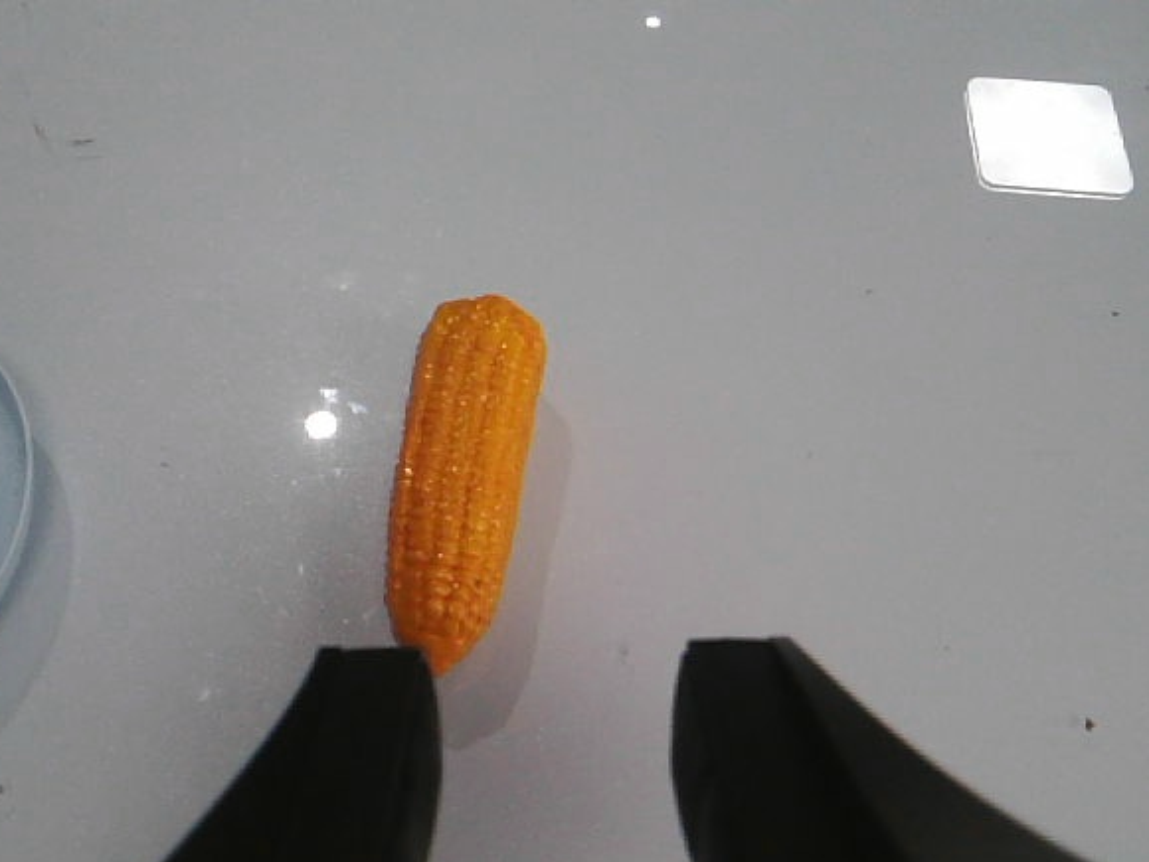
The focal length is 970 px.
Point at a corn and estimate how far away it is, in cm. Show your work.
Position in the image: (481, 356)
Opposite edges: (395, 472), (520, 494)
Span in pixels = √((520 - 395)² + (494 - 472)²) = 127 px
Real span ≈ 4.2 cm
Distance from the camera = focal length · real span / span in pixels = 970 · 4.2 / 127 = 32.1 cm
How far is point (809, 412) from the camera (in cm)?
37.6
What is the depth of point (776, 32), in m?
0.48
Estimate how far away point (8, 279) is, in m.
0.40
